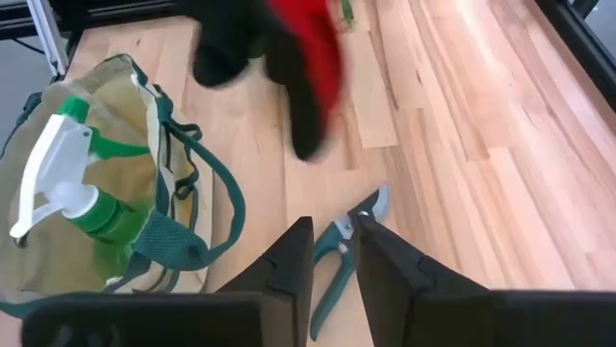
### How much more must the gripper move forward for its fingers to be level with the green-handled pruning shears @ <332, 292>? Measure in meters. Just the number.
0.134

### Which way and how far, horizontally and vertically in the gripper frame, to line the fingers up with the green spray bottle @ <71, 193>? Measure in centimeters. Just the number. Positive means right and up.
-16.4, -2.7

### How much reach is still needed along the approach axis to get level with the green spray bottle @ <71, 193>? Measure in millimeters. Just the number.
90

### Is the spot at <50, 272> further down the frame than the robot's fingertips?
yes

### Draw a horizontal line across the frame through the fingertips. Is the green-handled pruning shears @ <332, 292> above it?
no

